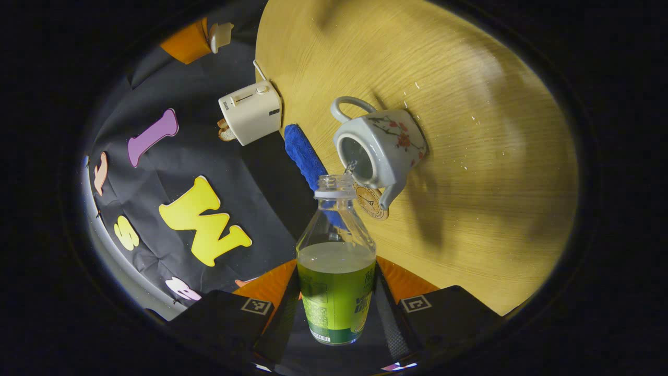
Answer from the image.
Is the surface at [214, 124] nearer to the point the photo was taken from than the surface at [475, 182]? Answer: No
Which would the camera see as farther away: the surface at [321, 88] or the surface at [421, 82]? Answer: The surface at [321, 88]
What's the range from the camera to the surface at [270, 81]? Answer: 0.348 m
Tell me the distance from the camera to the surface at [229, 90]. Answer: 0.408 m
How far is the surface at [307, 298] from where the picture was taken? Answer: 0.098 m
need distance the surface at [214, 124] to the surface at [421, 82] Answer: 0.635 m
